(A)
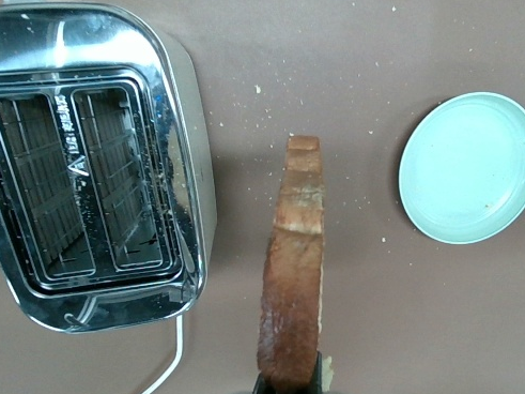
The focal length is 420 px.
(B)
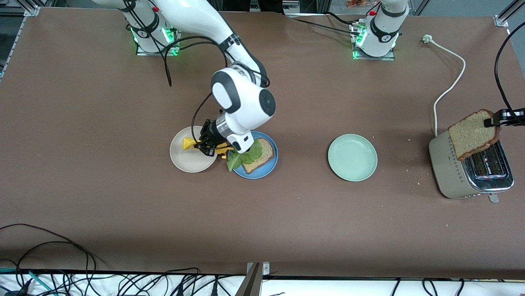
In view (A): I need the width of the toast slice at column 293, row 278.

19 millimetres

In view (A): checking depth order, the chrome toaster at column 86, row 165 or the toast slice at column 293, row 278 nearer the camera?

the toast slice

